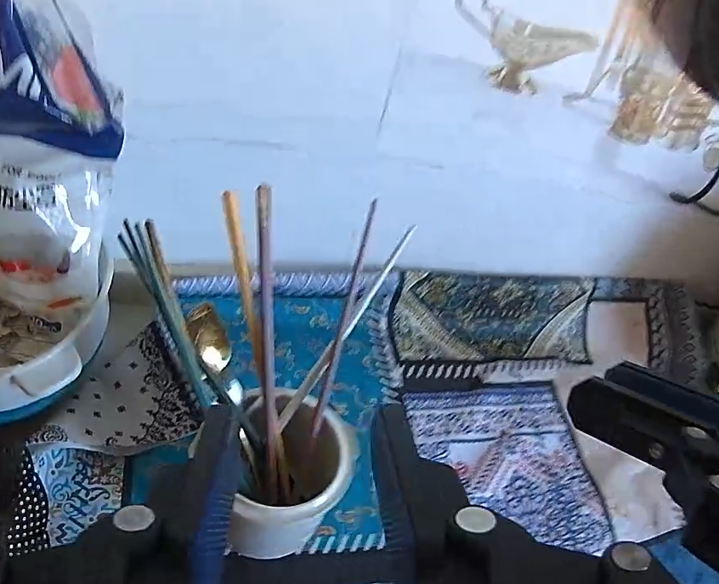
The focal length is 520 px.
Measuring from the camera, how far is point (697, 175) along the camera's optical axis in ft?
1.571

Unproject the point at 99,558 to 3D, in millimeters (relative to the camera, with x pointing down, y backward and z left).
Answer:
(43, -68, 41)

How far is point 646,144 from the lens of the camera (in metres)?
0.444

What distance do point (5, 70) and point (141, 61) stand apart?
0.436 ft

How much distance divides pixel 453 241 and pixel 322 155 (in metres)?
0.158

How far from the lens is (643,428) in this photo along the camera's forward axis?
14.0cm

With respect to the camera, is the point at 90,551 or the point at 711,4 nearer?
the point at 90,551

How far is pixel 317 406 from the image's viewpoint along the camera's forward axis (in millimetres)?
312

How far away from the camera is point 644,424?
0.463 ft

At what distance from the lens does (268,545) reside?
0.304 m

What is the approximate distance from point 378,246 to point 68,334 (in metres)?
0.282

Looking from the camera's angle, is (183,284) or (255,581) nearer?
(255,581)

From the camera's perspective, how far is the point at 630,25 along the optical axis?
358 millimetres

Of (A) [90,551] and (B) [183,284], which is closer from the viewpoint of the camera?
(A) [90,551]

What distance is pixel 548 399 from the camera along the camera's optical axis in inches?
19.52

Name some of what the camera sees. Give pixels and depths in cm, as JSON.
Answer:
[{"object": "white bowl", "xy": [37, 388], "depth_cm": 27.7}, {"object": "white ceramic cup", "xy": [284, 521], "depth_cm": 26.5}, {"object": "gold spoon", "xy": [210, 327], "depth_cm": 28.1}, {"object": "printed bag", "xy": [19, 148], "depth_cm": 25.2}]

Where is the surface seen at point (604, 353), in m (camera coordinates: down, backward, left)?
(0.072, -0.568, -0.292)

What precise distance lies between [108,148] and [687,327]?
2.125 feet
